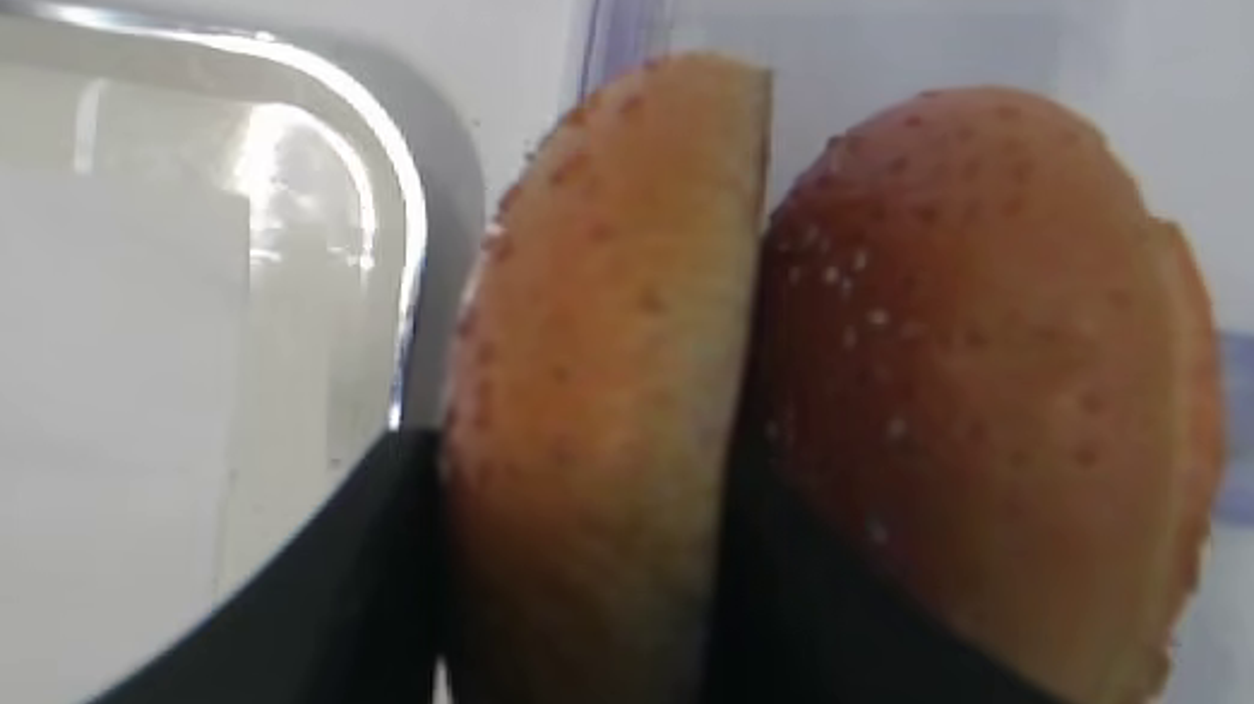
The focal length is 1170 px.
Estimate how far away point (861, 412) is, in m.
0.12
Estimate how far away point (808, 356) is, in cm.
13.3
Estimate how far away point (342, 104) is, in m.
0.19
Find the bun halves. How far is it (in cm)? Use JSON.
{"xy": [825, 426], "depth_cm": 12.8}
